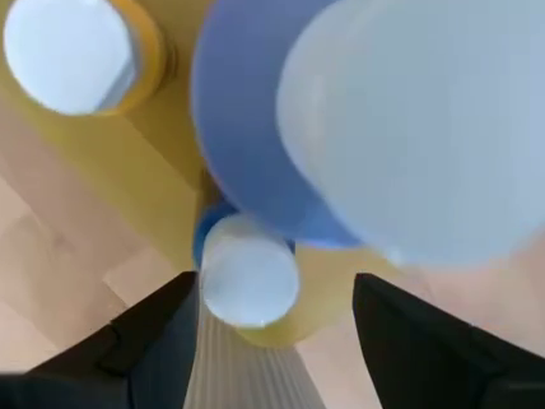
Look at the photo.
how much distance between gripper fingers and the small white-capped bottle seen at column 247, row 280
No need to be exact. Approximately 1cm.
